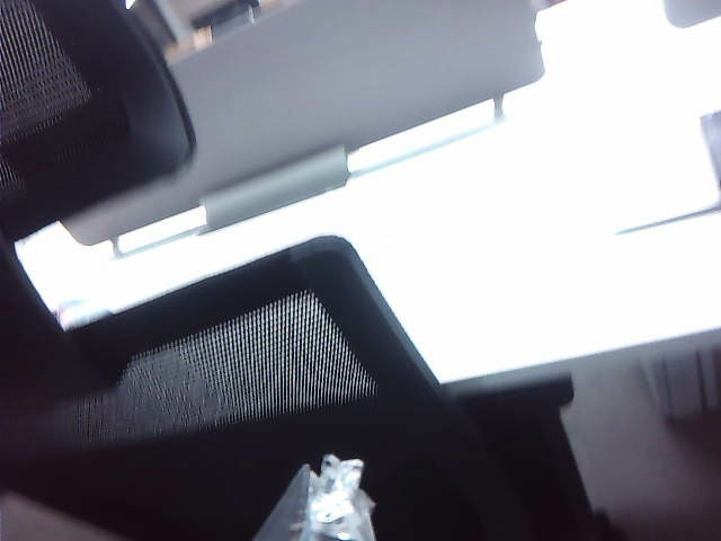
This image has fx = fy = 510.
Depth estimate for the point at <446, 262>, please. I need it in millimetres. 645 mm
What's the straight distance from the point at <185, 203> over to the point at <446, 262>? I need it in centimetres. 81.1 cm
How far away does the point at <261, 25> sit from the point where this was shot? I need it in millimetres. 965 mm
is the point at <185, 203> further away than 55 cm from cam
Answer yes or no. Yes
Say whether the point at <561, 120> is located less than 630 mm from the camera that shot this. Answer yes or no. No
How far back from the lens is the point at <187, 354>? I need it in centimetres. 35.8 cm
